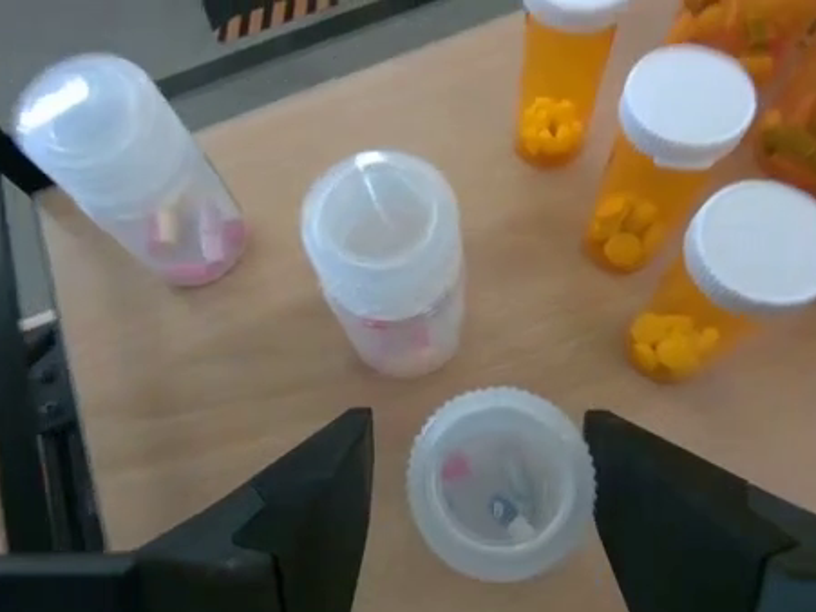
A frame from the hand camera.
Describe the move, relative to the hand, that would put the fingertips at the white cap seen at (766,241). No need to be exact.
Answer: 0.05 m to the right; 0.03 m up; 0.01 m forward.
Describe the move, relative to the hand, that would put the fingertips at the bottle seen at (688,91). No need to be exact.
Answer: 0.04 m to the right; 0.06 m up; 0.03 m forward.
